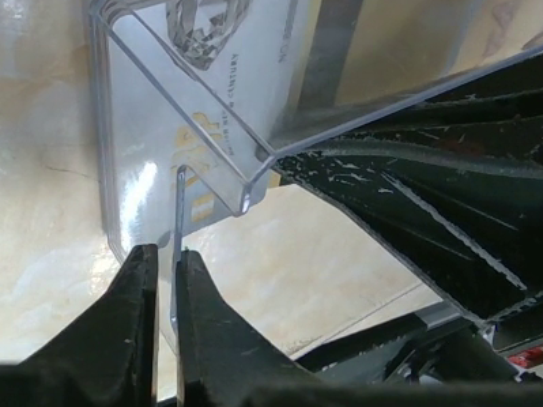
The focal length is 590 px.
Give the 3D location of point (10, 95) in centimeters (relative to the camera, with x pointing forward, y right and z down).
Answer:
(12.6, -6.0, -2.5)

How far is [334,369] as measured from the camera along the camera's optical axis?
47.7cm

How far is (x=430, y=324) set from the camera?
0.568 metres

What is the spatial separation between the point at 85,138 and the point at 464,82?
3.92 inches

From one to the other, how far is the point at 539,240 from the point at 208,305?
0.099 metres

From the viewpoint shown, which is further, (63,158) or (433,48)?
(433,48)

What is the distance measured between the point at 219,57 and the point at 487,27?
0.433 ft

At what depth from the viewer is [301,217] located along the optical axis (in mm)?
261

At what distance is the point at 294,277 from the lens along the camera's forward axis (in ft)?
0.995

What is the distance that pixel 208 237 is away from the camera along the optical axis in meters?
0.224

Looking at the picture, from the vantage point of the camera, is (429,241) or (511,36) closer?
(429,241)

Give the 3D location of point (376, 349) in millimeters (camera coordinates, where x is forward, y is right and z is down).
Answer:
(512, 83, 120)

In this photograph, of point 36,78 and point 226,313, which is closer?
point 226,313

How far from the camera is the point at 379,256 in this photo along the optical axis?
1.173 ft

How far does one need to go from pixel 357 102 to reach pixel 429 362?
0.461m

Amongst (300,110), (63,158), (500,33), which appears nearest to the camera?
(63,158)

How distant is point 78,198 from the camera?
0.164 meters

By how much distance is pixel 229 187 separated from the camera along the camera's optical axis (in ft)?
0.604

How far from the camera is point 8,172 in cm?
14.1

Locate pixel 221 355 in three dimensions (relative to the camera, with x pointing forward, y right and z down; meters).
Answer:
(0.082, -0.007, 0.021)

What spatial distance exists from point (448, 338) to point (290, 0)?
0.514m

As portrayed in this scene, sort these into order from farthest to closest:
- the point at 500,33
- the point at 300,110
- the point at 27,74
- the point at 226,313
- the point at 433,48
the point at 500,33 → the point at 433,48 → the point at 300,110 → the point at 27,74 → the point at 226,313
